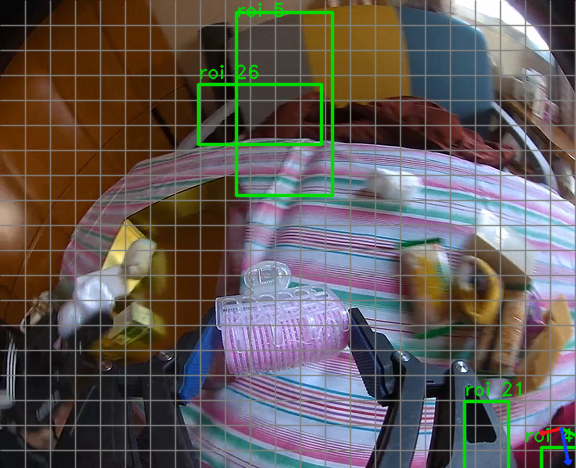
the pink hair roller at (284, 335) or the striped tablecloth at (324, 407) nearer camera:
pink hair roller
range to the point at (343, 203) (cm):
29.0
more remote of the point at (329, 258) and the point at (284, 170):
point at (284, 170)
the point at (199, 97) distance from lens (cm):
114.4
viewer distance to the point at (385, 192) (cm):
26.2
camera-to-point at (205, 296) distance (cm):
26.4
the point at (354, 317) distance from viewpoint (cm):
10.2
